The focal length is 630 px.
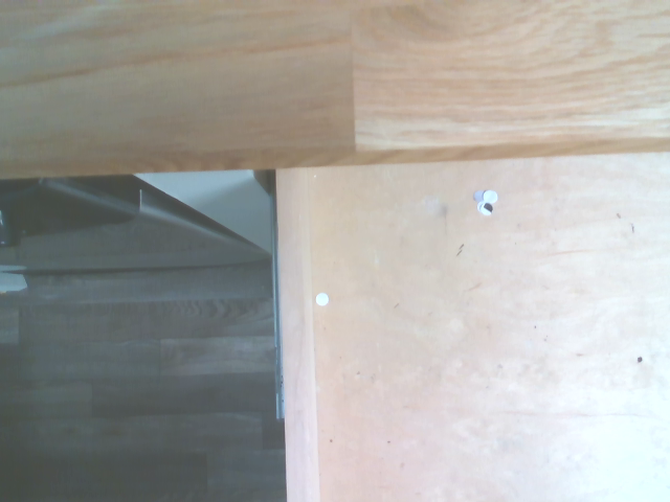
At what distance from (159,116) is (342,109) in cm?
6.2

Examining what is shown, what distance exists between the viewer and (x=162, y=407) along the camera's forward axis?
1.471 metres

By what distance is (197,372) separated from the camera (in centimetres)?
147.3

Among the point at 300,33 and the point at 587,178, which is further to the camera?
the point at 587,178

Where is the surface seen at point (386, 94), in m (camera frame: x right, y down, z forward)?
(0.018, -0.053, 0.215)

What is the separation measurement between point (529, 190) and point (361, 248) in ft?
0.360

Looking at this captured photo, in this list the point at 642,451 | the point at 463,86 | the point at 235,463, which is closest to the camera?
the point at 463,86

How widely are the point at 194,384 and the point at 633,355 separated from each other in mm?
1217

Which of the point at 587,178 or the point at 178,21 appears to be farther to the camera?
the point at 587,178

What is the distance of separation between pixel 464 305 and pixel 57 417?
134.5 centimetres

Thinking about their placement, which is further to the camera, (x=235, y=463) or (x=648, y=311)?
(x=235, y=463)

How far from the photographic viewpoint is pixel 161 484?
146.9cm

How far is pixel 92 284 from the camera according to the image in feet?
4.863

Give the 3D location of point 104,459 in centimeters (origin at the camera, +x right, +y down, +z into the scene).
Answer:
(-52.9, 47.7, 147.1)

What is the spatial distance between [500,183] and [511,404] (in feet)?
0.449

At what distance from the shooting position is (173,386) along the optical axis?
147.2 cm

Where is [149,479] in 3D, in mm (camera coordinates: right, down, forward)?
(-425, 523, 1469)

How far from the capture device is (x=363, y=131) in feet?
0.705

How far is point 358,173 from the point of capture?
1.299ft

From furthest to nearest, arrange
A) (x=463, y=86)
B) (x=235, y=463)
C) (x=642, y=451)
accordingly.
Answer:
(x=235, y=463), (x=642, y=451), (x=463, y=86)

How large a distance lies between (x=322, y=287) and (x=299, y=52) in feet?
0.660

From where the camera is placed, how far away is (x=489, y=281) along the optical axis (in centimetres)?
39.5

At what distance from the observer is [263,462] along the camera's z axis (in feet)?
4.818
